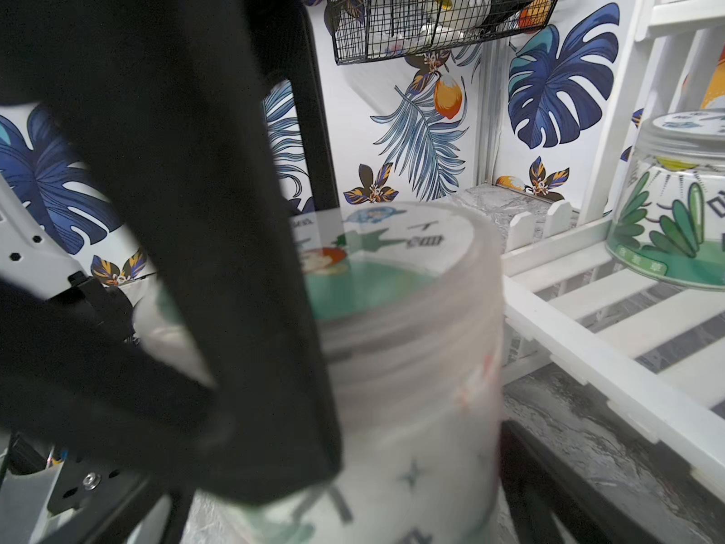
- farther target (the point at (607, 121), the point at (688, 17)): the point at (607, 121)
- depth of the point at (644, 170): 202 millimetres
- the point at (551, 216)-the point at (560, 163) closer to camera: the point at (551, 216)
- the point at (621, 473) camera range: 243 millimetres
